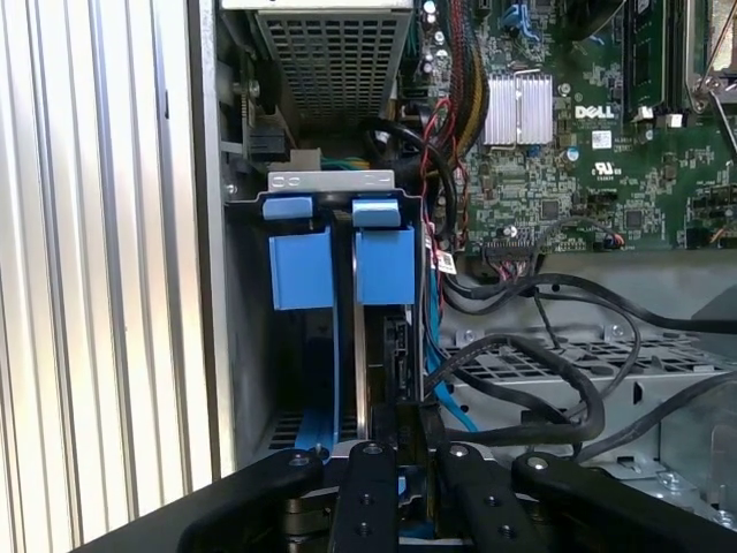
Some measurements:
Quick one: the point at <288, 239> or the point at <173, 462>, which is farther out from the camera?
The point at <173, 462>
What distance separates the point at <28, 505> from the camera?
0.306 metres
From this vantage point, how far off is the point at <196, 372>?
0.312 metres
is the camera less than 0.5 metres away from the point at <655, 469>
Yes
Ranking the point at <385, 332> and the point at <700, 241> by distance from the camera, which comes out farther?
The point at <700, 241>
